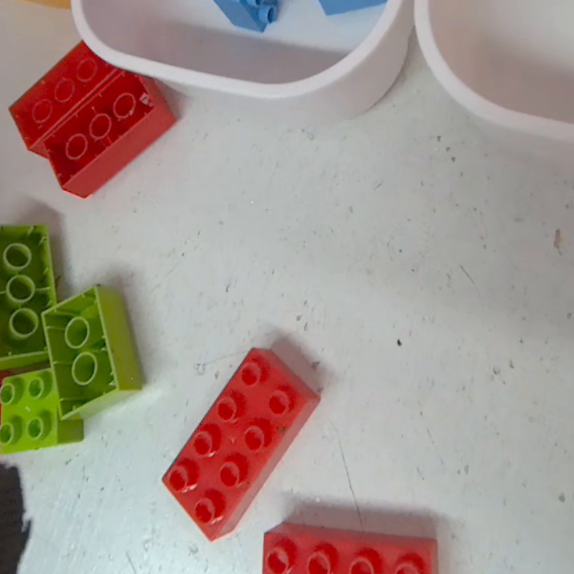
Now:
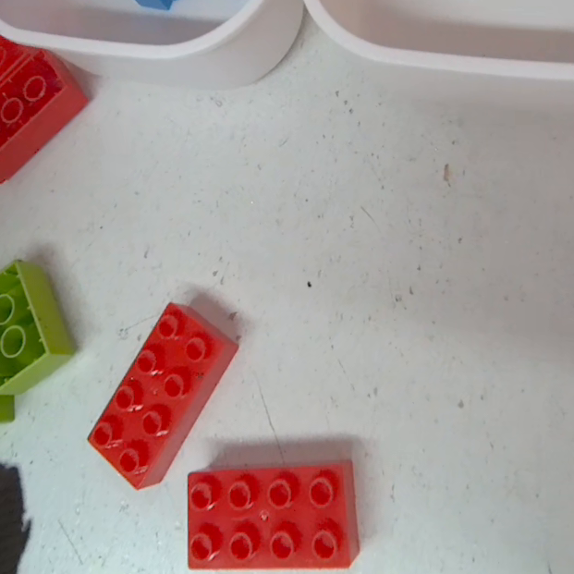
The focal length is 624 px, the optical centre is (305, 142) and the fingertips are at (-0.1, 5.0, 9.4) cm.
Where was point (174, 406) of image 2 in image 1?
[252, 458]
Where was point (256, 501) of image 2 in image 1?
out of view
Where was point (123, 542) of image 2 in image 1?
out of view
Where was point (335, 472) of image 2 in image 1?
[422, 558]
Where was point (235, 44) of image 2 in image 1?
[339, 87]
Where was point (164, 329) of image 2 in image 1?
[246, 376]
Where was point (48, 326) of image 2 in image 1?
[120, 358]
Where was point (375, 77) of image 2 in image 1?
[485, 128]
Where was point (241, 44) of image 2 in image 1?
[345, 86]
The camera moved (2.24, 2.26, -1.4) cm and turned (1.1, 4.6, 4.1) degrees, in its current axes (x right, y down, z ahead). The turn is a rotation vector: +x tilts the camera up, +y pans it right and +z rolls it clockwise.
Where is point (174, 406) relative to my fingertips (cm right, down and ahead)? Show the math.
Match in image 1: (252, 458)
Lens distortion: small
With the camera's turn undone = (252, 458) rotated by (-1.1, -4.6, -4.1) degrees = (224, 481)
Parallax in y = 481 - 406 = 75 px
Pixels from centre = 481 - 142 = 339 px
Depth = (focal length · move down - pixels from centre · move ahead) / parallax = (624 · 2.26 - 339 · (-1.4)) / 75 = (1410.24 - (-474.6)) / 75 = 1884.84 / 75 = 25.1 cm
Right of the camera ≈ -5.3 cm
Down from the camera ≈ 9.9 cm
From the fingertips = (right, down, depth) - fingertips = (-5.3, 9.9, 25.1) - (-0.1, 5.0, 9.4) = (-5.2, 4.9, 15.7) cm
Between the fingers? no
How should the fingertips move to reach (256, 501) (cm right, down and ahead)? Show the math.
Match in image 1: out of view, so can't triangulate
Depth ≈ 24.0 cm
Right of the camera ≈ -1.9 cm
Down from the camera ≈ 12.9 cm
From the fingertips = (right, down, depth) - fingertips = (-1.9, 12.9, 24.0) - (-0.1, 5.0, 9.4) = (-1.8, 7.9, 14.6) cm
Between the fingers? no
